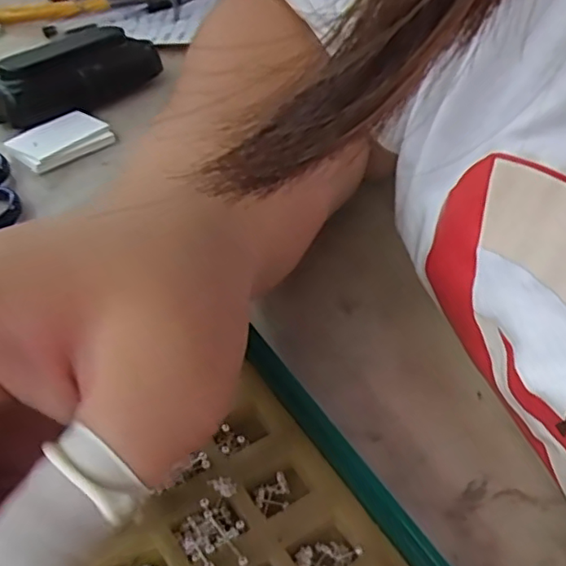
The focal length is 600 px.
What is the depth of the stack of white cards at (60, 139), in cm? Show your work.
Endpoints: (16, 160), (105, 123)
Real size ≈ 5.4 cm
Apparent size = √((105 − 16)² + (160 − 123)²) = 96 px
Depth = focal length × real size ÷ apparent size = 600 × 5.4 ÷ 96 = 33.8 cm
